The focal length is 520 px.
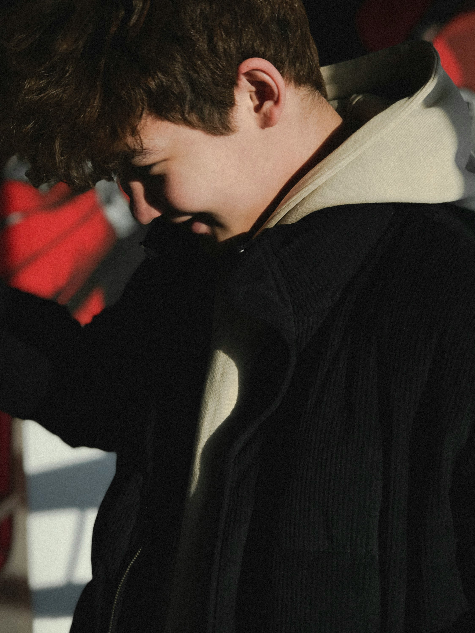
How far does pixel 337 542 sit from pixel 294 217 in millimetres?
367

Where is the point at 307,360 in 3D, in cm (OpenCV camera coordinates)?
(8, 5, 62)

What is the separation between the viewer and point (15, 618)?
5.44 feet

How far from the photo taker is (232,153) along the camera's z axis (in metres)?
0.69

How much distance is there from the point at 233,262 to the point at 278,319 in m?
0.20

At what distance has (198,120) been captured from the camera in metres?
0.66

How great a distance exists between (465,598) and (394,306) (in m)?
0.33

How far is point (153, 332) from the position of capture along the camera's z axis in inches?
35.9

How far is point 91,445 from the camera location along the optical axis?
965mm

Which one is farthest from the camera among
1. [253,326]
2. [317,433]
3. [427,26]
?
[427,26]

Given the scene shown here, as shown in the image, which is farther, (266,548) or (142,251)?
(142,251)

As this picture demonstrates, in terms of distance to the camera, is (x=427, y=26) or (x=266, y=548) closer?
(x=266, y=548)

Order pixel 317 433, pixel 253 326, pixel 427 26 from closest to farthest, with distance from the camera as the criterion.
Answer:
pixel 317 433, pixel 253 326, pixel 427 26

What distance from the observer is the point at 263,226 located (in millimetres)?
718

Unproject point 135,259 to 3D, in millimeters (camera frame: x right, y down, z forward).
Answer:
(-307, -173, 1556)

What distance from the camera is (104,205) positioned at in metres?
1.54

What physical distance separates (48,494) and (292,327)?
136cm

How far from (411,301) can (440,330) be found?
0.04 meters

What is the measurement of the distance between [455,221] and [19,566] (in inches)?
65.1

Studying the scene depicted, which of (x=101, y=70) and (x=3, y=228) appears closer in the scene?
(x=101, y=70)

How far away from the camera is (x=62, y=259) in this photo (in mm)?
1551

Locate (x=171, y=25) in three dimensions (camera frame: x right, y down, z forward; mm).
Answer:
(-81, -358, 616)

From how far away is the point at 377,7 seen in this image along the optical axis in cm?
136
